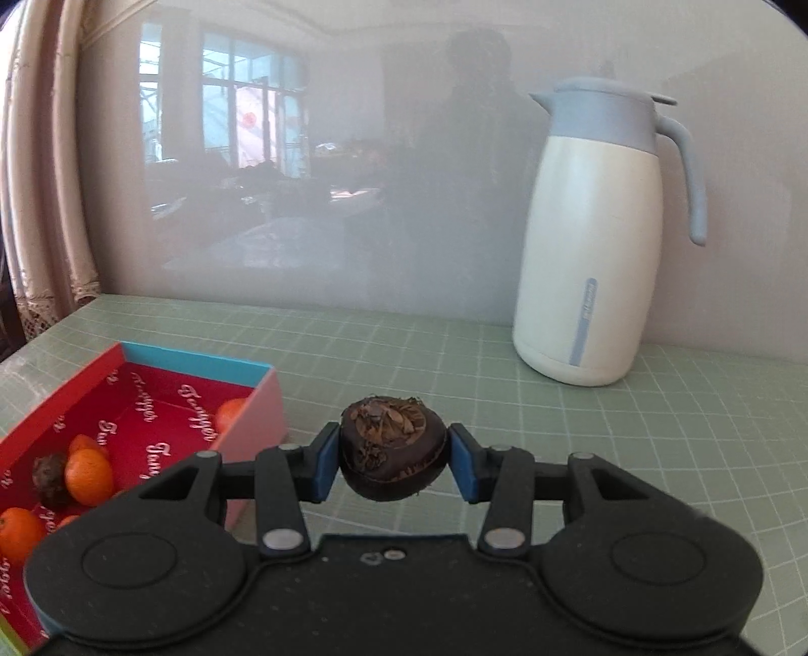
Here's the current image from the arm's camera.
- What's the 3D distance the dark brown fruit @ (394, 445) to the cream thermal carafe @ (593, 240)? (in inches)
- 9.5 inches.
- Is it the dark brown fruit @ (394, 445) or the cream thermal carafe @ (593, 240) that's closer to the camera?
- The dark brown fruit.
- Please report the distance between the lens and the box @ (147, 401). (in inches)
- 11.1 inches.
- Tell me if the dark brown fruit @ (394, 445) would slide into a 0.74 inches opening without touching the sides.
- No.
